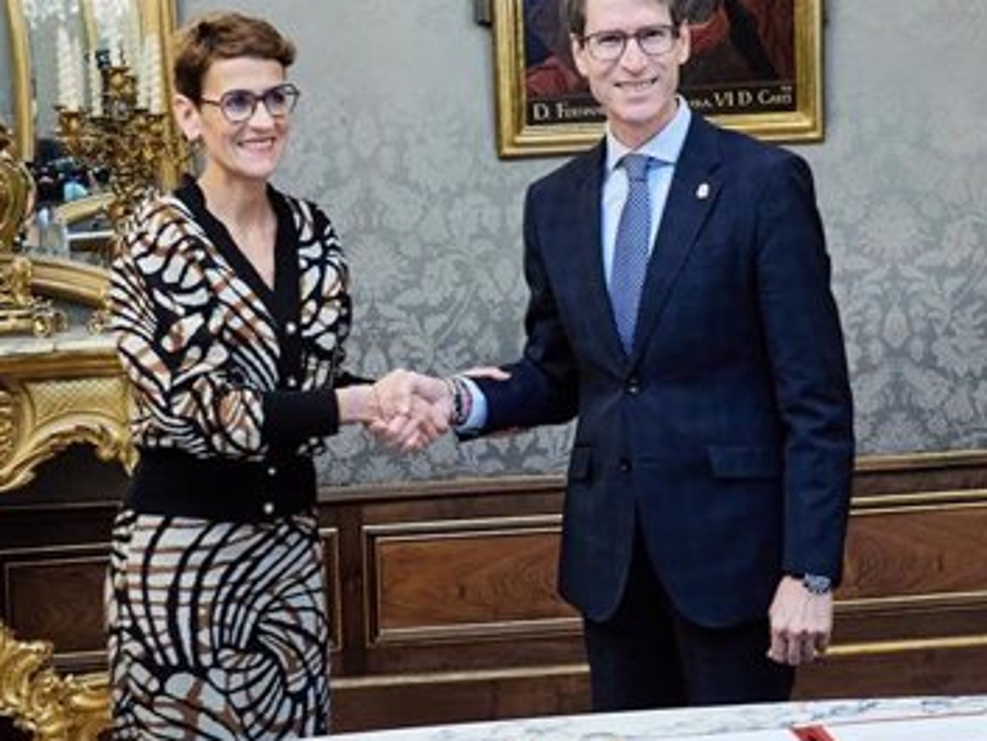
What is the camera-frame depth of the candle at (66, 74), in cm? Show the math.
Edge pixels: (64, 28), (65, 110)
Real size parallel to the image plane: about 19.4 cm
Size in the image = sqrt((65 - 64)^2 + (110 - 28)^2) = 82 px
Focal length: about 1920 px
Distance = focal length * real size / size in the image = 1920 * 19.4 / 82 = 454.2 cm
